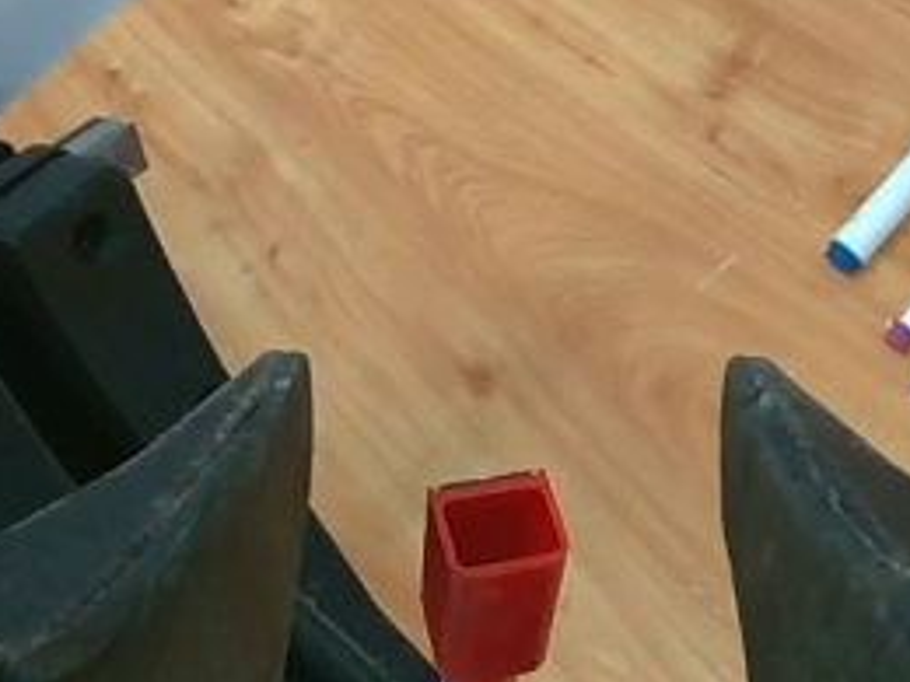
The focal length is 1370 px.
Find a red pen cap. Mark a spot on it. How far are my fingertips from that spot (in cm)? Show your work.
Where the fingertips would meet: at (466, 384), depth ≈ 14.9 cm
Red pen cap: at (491, 578), depth ≈ 14.4 cm
Ahead = object depth - fingertip depth = 14.4 - 14.9 = -0.5 cm
Right of the fingertips ≈ 0.3 cm
Down from the fingertips ≈ 2.0 cm
Straight-line distance = sqrt(ahead^2 + right^2 + down^2) = sqrt((-0.5)^2 + 0.3^2 + 2.0^2) = 2.1 cm
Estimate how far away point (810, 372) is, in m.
0.50
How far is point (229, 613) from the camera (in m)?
0.11
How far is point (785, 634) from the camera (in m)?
0.11
